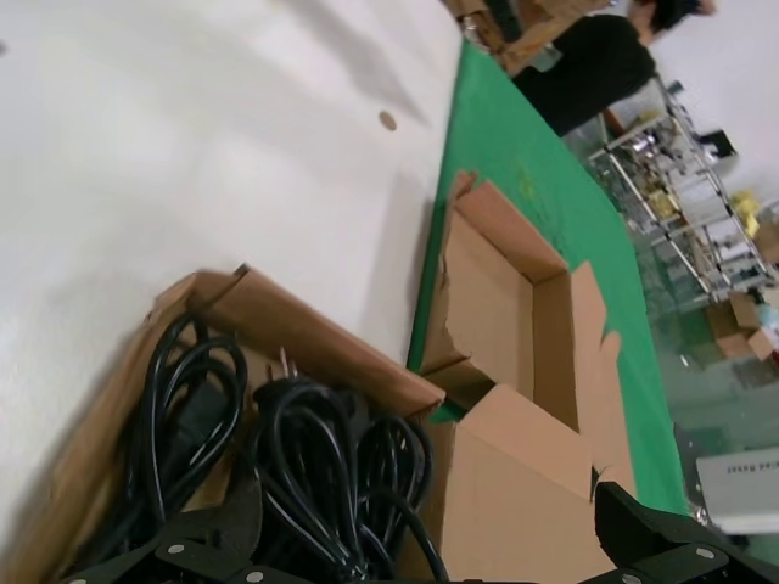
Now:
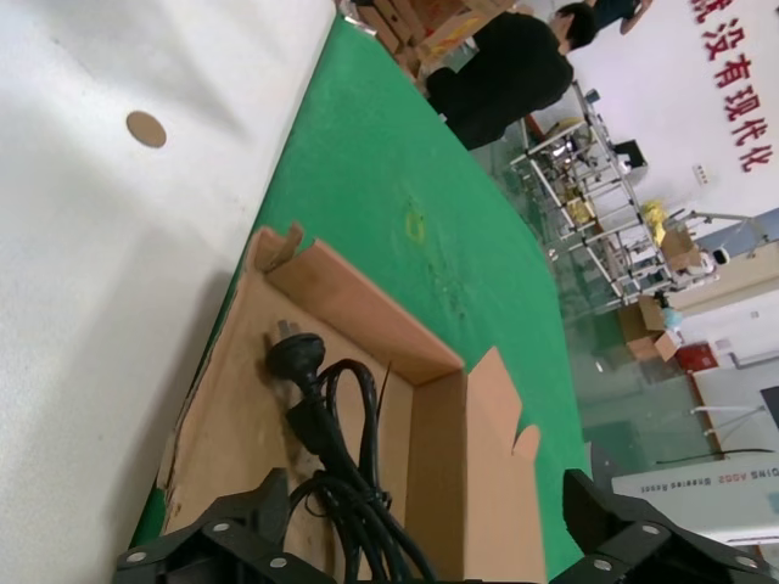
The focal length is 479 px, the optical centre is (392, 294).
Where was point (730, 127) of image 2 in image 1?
out of view
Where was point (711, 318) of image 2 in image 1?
out of view
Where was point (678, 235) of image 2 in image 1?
[774, 227]
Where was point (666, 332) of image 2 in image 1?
[761, 329]
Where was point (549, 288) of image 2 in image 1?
[629, 249]
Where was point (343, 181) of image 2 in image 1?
[482, 155]
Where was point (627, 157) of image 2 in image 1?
[713, 147]
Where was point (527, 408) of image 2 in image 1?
[611, 326]
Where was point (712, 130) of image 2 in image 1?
out of view
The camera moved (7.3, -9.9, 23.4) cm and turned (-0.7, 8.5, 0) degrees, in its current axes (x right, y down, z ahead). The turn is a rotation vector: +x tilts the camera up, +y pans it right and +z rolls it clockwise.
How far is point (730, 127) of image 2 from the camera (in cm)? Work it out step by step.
Same point in image 1: out of view, so can't triangulate
Depth ≈ 454.3 cm
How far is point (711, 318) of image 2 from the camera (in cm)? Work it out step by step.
Same point in image 1: out of view, so can't triangulate
Depth ≈ 543.9 cm
